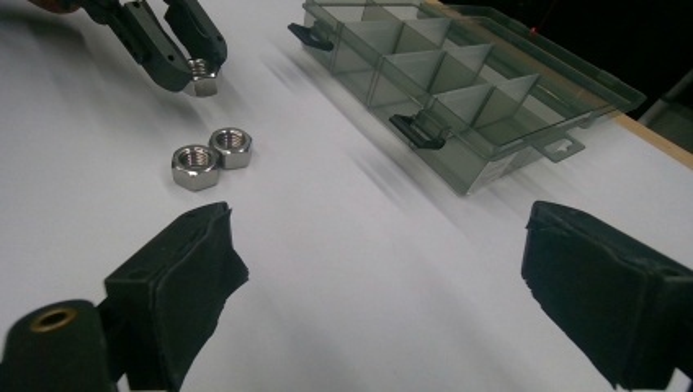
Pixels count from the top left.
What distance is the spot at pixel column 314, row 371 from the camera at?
13.2cm from the camera.

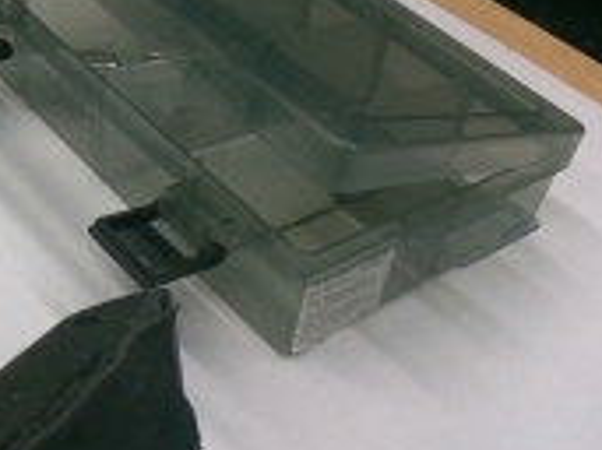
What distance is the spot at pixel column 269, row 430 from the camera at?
20.6cm from the camera.

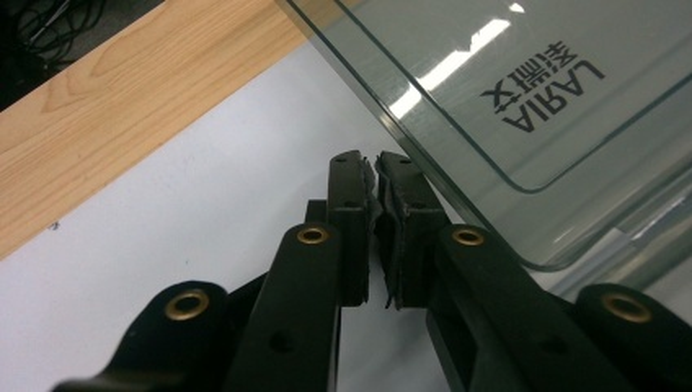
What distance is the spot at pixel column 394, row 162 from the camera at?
9.8cm from the camera.

